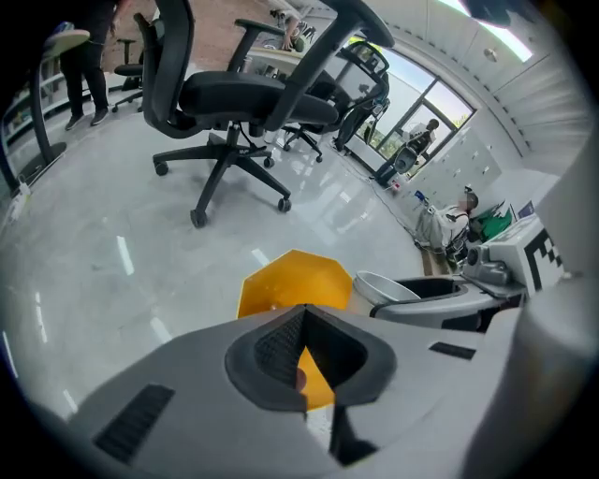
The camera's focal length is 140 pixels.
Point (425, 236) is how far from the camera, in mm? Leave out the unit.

1493

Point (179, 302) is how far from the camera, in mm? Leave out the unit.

296

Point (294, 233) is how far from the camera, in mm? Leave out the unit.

645

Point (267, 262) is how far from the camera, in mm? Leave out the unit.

500

